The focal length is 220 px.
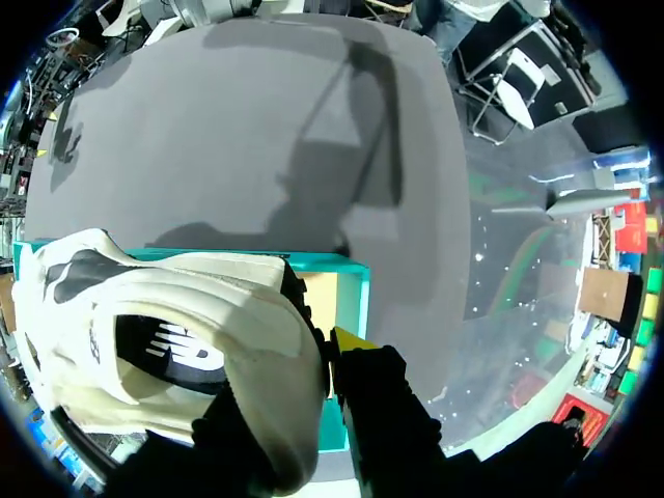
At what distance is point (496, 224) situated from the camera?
124.8cm

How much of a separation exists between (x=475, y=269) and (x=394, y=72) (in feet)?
4.401

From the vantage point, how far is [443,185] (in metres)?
0.376

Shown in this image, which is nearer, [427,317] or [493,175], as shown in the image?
[427,317]

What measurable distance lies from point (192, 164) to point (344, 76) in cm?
34.1

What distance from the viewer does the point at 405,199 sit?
36.7 centimetres

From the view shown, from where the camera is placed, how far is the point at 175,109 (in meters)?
0.307

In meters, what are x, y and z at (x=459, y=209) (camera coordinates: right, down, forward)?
(0.275, -0.080, 0.383)

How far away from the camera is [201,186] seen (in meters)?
0.326

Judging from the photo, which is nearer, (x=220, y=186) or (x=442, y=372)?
(x=220, y=186)

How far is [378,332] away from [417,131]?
0.396 m

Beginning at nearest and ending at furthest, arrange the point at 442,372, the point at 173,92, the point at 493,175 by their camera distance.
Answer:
the point at 173,92 < the point at 442,372 < the point at 493,175

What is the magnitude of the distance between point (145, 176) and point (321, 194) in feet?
1.157

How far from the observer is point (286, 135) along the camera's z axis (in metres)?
0.339

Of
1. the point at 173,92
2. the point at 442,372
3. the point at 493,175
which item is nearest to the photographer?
the point at 173,92

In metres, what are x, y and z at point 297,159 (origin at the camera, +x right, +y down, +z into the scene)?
(-0.045, -0.148, 0.343)

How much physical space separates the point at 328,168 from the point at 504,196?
1.700 meters

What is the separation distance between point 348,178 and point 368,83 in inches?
8.85

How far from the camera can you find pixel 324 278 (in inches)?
13.74

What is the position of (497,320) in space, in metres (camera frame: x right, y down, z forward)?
(1.390, 0.577, 1.285)

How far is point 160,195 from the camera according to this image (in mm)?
316

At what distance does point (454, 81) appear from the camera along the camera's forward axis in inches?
45.20
